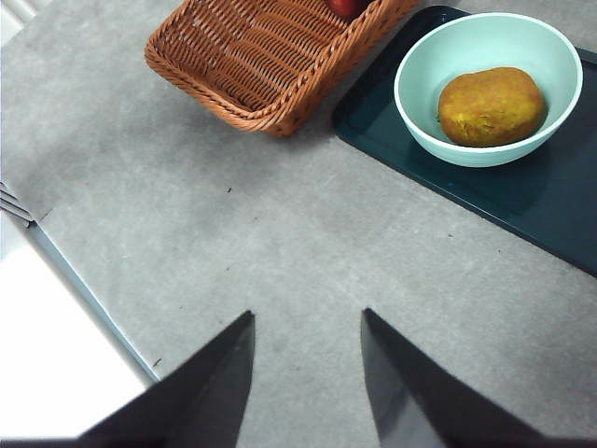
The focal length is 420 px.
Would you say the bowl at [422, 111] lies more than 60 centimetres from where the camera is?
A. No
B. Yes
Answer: A. No
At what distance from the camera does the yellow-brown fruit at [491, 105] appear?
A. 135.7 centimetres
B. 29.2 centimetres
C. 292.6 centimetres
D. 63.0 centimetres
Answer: B. 29.2 centimetres
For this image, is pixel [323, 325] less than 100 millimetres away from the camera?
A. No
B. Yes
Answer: A. No
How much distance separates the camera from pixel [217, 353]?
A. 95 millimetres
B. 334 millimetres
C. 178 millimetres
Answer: A. 95 millimetres
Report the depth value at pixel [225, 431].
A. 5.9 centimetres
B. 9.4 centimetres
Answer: B. 9.4 centimetres
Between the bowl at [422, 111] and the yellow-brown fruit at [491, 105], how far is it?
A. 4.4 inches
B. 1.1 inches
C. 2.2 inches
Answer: C. 2.2 inches
